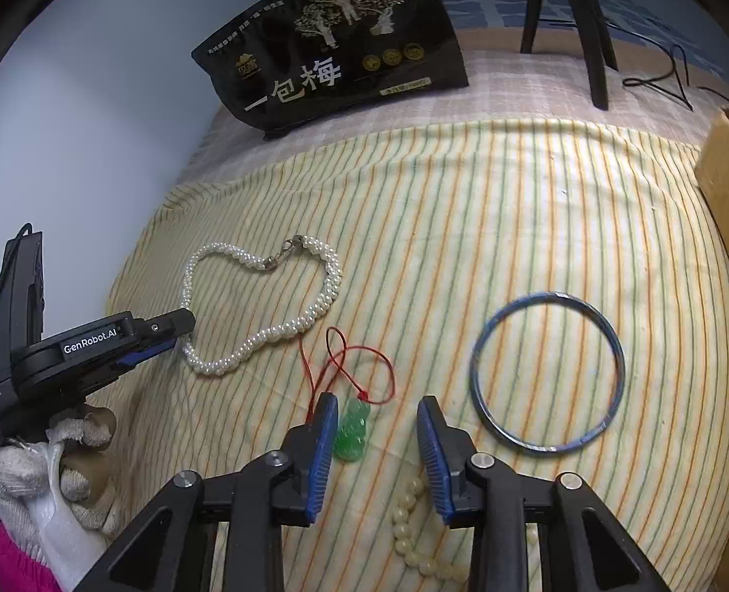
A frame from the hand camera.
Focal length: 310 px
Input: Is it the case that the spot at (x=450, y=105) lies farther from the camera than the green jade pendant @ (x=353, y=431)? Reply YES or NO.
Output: YES
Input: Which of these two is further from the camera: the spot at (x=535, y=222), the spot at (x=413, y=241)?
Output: The spot at (x=413, y=241)
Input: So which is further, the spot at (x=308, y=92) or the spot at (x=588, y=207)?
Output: The spot at (x=308, y=92)
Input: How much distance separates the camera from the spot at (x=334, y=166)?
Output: 22.0cm
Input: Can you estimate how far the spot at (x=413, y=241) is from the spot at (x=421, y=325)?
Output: 4.9cm
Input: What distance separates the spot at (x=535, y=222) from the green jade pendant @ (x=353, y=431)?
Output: 13.9cm
